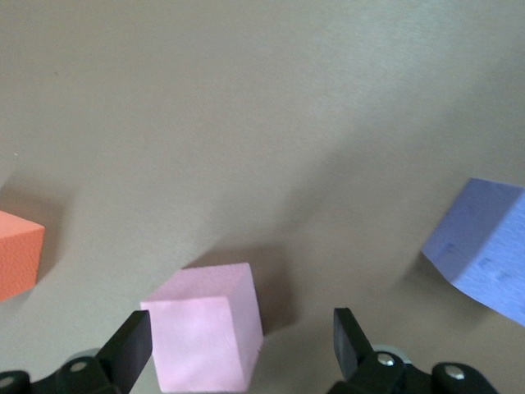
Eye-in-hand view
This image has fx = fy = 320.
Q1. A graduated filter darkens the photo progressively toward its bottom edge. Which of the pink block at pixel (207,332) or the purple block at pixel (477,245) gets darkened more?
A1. The pink block.

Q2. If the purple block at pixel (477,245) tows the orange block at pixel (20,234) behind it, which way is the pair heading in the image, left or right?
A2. Right.

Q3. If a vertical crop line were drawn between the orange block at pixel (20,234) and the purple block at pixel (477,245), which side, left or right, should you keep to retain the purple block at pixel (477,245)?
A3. Right.

